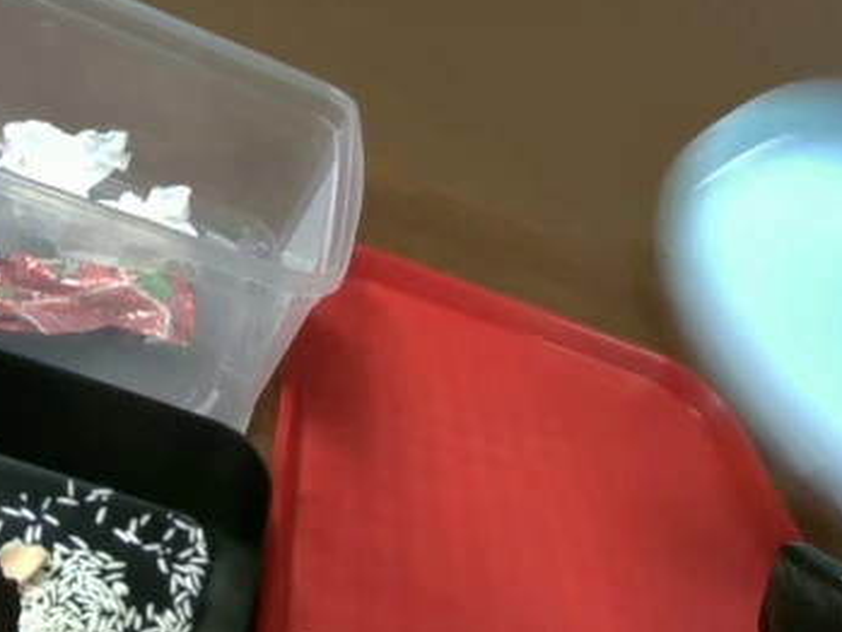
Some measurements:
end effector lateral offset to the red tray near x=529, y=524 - 6.5 cm to the right
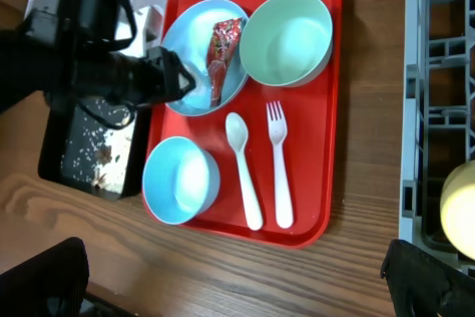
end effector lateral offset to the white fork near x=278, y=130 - 5.1 cm to the right
